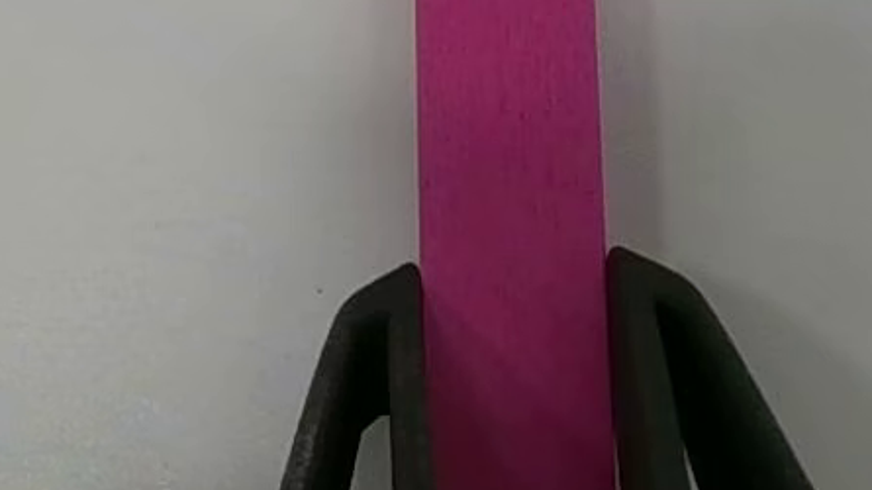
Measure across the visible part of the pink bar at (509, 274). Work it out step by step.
Physical span ≈ 1.8 cm
Edge pixels: (419, 279), (607, 270)
Apparent span = √((607 − 419)² + (279 − 270)²) = 188 px
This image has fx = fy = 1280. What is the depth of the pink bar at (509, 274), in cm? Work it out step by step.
Distance from the camera = focal length × physical span ÷ apparent span = 1280 × 1.8 ÷ 188 = 12.3 cm
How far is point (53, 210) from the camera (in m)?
0.13
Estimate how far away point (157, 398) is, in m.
0.13
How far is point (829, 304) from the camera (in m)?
0.13
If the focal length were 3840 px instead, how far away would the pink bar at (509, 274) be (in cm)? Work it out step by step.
Distance from the camera = focal length × physical span ÷ apparent span = 3840 × 1.8 ÷ 188 = 36.8 cm
